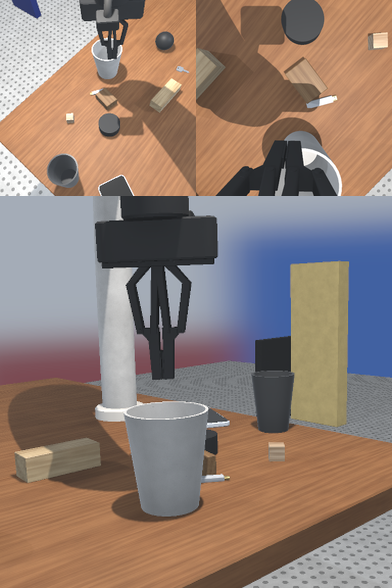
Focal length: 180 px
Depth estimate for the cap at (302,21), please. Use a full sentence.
The depth at the cap at (302,21) is 248 mm.
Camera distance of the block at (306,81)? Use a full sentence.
The depth of the block at (306,81) is 260 mm.
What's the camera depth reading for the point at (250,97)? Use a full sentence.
The distance from the camera to the point at (250,97) is 291 mm.
